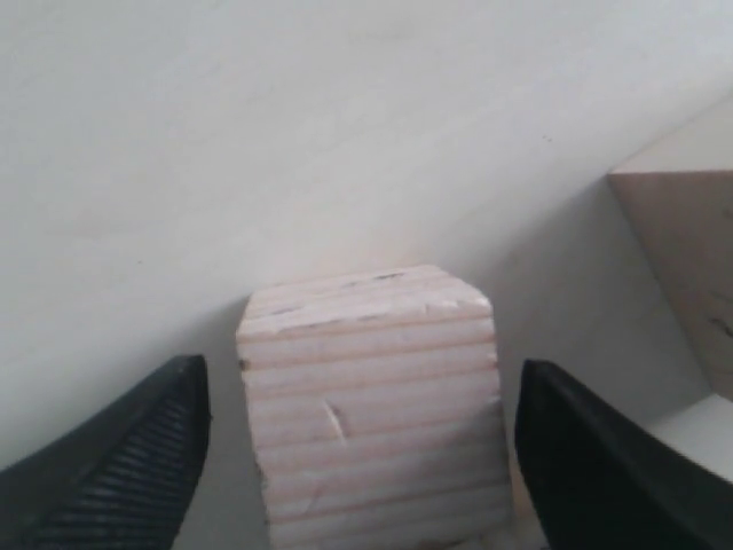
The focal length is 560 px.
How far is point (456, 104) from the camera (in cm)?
15.5
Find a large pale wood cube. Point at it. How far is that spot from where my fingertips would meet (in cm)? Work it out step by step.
Where the fingertips would meet: pixel (372, 399), depth ≈ 12.0 cm
Large pale wood cube: pixel (370, 375), depth ≈ 10.9 cm
Ahead = object depth − fingertip depth = 10.9 − 12.0 = -1.1 cm
Right of the fingertips ≈ 0.0 cm
Down from the fingertips ≈ -0.8 cm
Straight-line distance = √(ahead² + right² + down²) = √((-1.1)² + 0.0² + (-0.8)²) = 1.4 cm
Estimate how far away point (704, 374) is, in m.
0.17
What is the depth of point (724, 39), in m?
0.16
